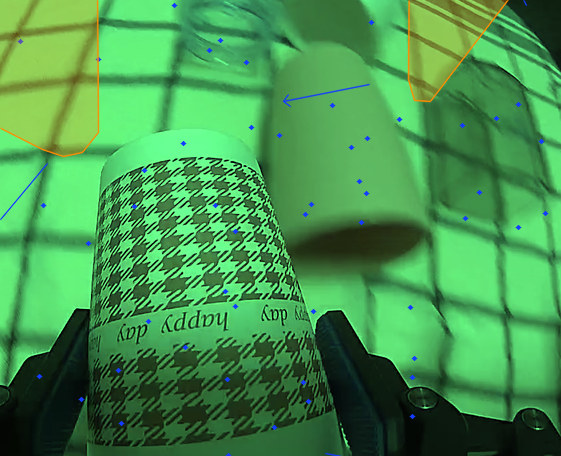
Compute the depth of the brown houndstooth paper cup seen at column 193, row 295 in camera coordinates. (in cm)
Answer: 8.5 cm.
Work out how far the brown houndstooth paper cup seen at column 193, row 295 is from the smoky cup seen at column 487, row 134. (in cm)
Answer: 23.3 cm.
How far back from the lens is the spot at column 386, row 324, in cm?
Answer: 21.4 cm.
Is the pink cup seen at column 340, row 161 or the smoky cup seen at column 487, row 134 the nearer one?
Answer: The pink cup.
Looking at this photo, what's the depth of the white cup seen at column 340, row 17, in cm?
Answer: 22.8 cm.
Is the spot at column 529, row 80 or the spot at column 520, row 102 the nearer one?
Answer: The spot at column 520, row 102.
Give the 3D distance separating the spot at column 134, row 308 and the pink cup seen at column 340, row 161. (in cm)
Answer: 10.8 cm.
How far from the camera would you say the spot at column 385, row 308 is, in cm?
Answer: 21.7 cm.
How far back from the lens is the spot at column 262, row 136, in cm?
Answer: 23.9 cm.
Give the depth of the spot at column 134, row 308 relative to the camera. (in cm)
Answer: 8.5 cm.
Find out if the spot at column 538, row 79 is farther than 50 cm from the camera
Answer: Nope.
